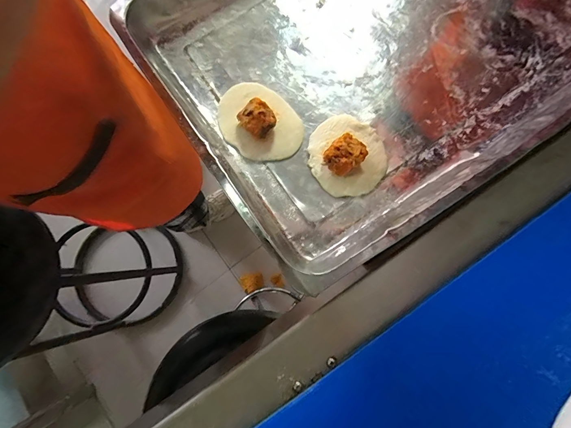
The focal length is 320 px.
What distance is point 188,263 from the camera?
107.6 centimetres

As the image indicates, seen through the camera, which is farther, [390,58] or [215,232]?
[215,232]

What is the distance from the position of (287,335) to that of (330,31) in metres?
0.372

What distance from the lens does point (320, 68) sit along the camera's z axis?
398 mm

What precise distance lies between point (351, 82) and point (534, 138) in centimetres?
20.2

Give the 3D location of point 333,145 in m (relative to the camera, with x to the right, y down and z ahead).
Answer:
(0.053, -0.075, 0.348)

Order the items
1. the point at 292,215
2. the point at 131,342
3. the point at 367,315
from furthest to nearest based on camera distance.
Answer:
the point at 131,342 > the point at 292,215 > the point at 367,315

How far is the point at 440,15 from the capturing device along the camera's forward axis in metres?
0.403

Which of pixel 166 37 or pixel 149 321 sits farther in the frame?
pixel 149 321

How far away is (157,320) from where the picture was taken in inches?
41.56

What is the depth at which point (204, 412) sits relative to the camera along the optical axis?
0.313 metres

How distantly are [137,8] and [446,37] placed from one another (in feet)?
1.211

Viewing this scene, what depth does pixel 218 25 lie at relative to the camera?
0.406 metres

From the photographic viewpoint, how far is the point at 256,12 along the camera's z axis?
1.355ft

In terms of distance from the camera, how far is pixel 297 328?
0.322m

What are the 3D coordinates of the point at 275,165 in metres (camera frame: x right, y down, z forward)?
(-0.011, -0.056, 0.373)

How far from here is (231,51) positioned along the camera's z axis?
40.2 cm

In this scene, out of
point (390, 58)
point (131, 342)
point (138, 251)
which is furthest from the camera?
point (138, 251)

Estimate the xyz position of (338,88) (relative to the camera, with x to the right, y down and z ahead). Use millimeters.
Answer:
(65, -154, 393)

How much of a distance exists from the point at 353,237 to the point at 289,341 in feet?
0.408

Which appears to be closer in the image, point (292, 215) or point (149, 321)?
point (292, 215)

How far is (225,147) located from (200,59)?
0.124 m
